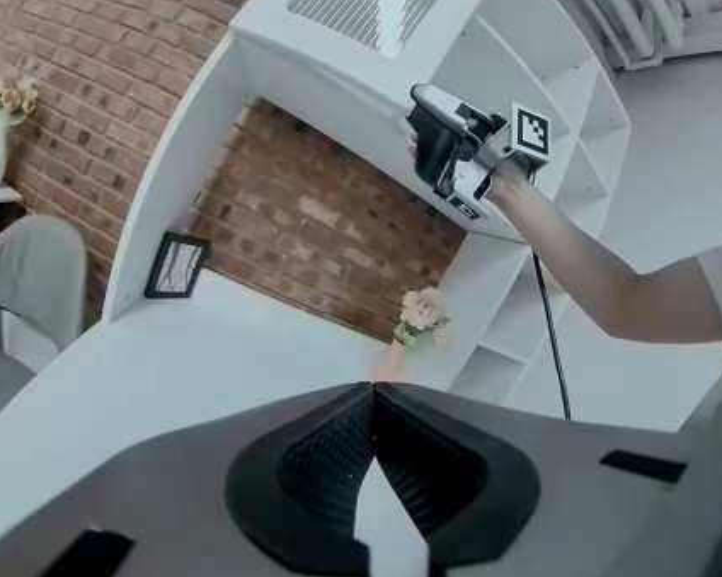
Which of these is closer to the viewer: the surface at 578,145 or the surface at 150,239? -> The surface at 150,239.
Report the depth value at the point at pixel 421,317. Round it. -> Around 59 centimetres.
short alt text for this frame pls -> Tagged hand device near white shelving
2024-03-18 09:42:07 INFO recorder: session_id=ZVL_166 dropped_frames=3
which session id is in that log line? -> The session id is ZVL_166.
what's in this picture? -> A tilted wide-angle view past a dark gripper shows white shelving against a brick wall, with flowers, a small black frame, and an arm reaching in with a marker-tagged device on the hand.
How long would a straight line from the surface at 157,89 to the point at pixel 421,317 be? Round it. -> Around 89 centimetres.
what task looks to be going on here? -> Possibly a demo with a hand-held gripper
